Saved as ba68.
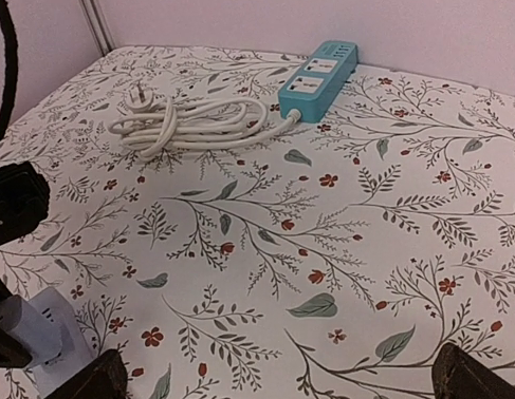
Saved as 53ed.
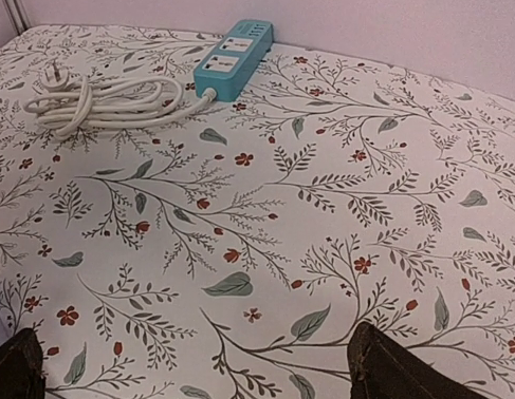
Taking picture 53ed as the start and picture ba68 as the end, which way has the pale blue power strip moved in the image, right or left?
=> right
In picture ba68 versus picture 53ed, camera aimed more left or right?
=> left
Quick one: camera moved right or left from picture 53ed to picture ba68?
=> left
